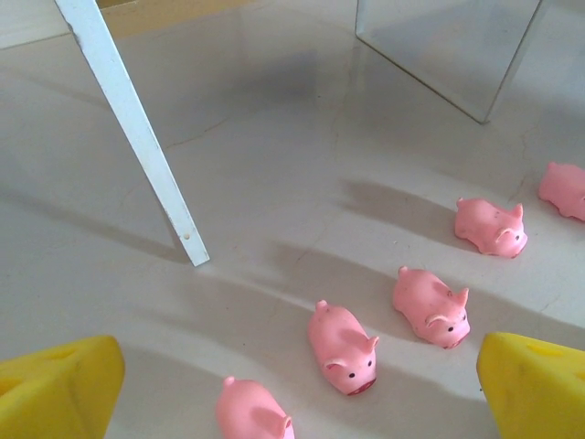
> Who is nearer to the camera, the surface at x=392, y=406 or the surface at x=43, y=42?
The surface at x=392, y=406.
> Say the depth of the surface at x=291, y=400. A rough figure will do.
8 inches.
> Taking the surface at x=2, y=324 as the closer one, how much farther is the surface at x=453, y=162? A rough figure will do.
3 inches.
